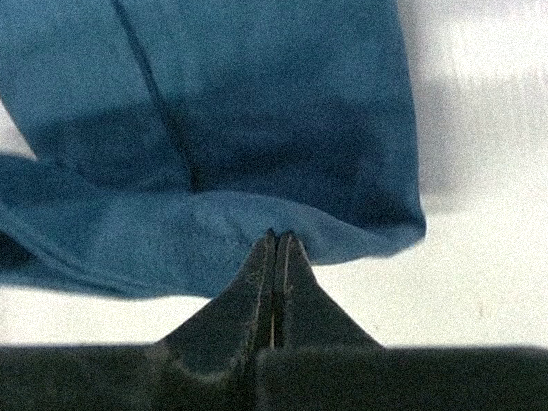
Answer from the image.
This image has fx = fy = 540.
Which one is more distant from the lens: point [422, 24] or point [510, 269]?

Point [510, 269].

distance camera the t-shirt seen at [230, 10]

22.4 cm.

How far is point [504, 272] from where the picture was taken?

24.8 cm.

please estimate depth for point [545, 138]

20.5 cm.

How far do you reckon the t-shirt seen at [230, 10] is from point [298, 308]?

16.4 cm.

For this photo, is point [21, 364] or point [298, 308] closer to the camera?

Point [21, 364].

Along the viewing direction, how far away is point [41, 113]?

31.3 cm.

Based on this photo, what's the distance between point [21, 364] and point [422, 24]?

19.8 cm.

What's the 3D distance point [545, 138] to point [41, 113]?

26.4 cm.

